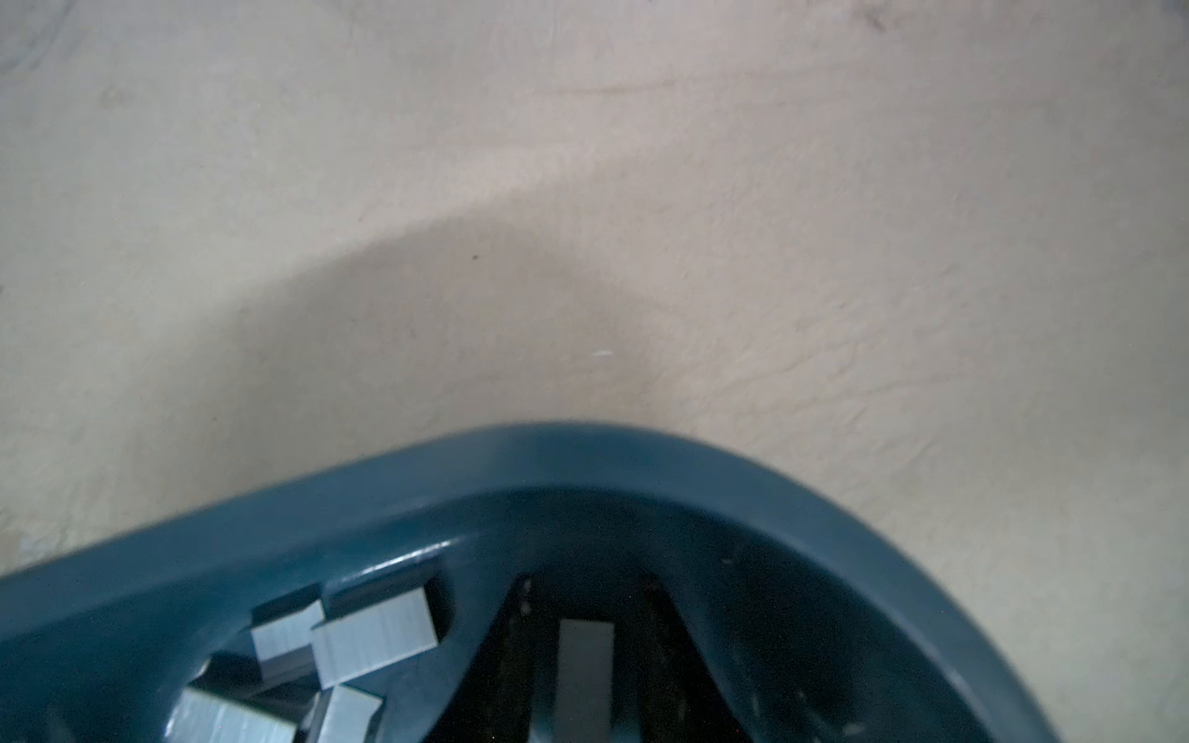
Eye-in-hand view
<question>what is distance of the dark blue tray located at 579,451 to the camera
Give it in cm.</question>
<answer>4.1</answer>
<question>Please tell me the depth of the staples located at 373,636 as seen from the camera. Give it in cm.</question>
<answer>9.4</answer>
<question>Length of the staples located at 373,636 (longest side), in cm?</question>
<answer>2.7</answer>
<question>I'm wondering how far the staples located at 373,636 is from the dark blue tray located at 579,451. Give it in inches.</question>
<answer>3.4</answer>
